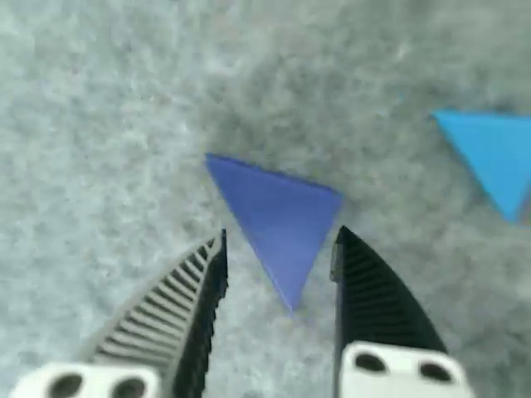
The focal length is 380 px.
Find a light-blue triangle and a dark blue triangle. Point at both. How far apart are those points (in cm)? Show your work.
Light-blue triangle: pixel (493, 141), depth ≈ 10.5 cm
Dark blue triangle: pixel (284, 213), depth ≈ 11.0 cm
Offset in the image plane ≈ 6.1 cm
Depth offset = 11.0 - 10.5 = 0.5 cm
Distance = √(offset in the image plane² + depth offset²) = √(6.1² + 0.5²) = 6.1 cm
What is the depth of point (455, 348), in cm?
14.8
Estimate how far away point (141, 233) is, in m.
0.124
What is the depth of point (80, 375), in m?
0.069
